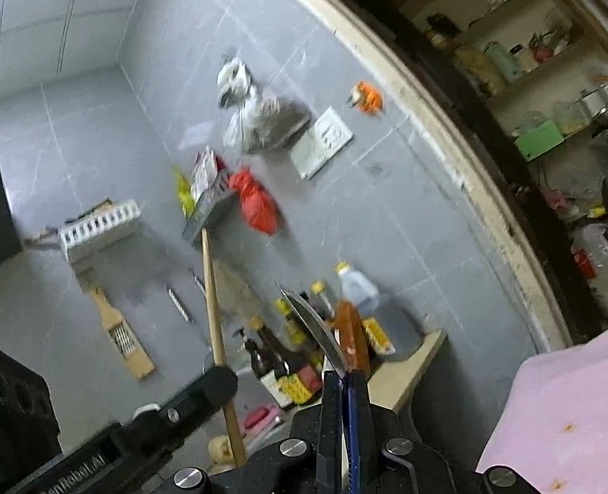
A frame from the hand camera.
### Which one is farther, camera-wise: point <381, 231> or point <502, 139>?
Point <502, 139>.

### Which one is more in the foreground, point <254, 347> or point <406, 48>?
Point <254, 347>.

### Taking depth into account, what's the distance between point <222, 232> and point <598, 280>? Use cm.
155.0 centimeters.

